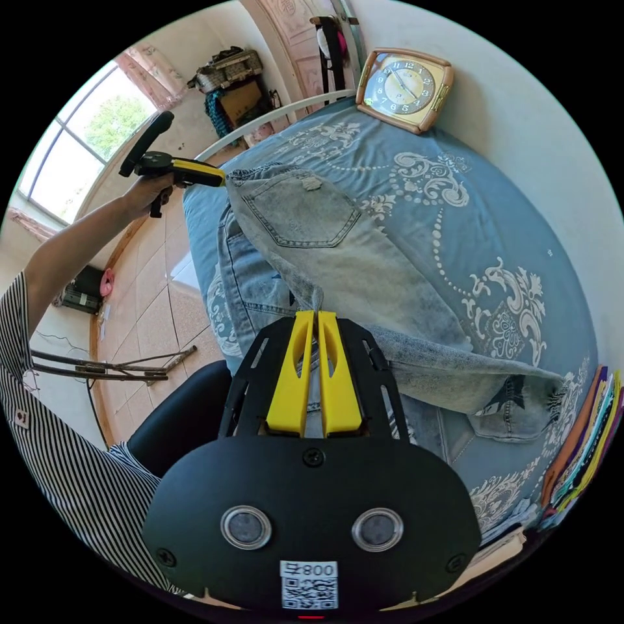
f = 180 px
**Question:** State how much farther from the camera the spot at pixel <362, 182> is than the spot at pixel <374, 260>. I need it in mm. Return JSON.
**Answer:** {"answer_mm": 61}

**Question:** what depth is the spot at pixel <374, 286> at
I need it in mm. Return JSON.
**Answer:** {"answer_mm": 329}

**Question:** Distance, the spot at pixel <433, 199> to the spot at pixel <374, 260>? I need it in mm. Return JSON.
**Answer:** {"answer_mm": 264}

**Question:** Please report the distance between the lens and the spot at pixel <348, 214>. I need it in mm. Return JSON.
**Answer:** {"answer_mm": 373}

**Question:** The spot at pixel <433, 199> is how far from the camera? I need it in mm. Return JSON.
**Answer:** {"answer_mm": 346}

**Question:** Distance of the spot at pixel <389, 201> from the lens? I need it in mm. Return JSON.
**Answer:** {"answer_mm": 371}

